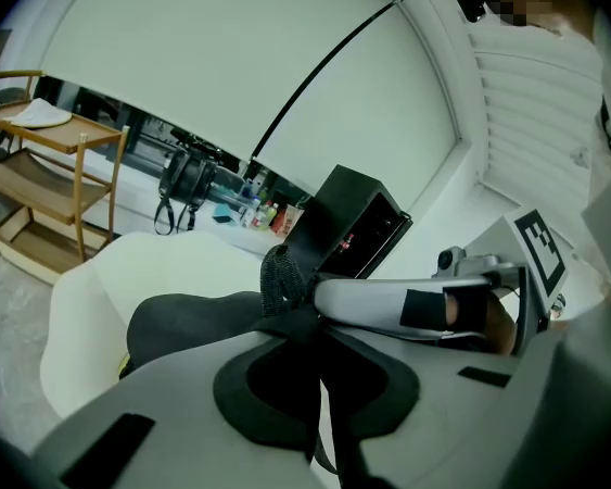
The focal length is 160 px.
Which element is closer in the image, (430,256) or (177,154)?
(177,154)

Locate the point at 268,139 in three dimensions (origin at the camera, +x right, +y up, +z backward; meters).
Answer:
(-0.214, 0.599, -0.833)

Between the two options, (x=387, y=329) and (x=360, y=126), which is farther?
(x=360, y=126)

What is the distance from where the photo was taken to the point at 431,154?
4.453ft

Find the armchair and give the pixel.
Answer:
(92,303)

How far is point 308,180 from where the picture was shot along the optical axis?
42.65 inches

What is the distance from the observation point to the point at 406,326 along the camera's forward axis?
0.077 meters

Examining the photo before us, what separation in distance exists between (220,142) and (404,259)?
229.3cm

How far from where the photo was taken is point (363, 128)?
0.979 metres

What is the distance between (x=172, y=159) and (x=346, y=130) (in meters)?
1.052

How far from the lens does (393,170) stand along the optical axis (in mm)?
1296

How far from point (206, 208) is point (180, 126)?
1.544ft

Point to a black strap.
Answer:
(280, 276)

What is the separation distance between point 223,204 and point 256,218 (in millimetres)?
240

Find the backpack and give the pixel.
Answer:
(190, 323)

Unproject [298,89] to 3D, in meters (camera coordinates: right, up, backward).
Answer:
(-0.043, 0.866, -0.712)

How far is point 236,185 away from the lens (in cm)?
139.8

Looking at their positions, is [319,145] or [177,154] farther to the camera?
[319,145]

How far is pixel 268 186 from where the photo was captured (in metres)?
1.366

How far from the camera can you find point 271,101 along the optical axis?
0.710 metres
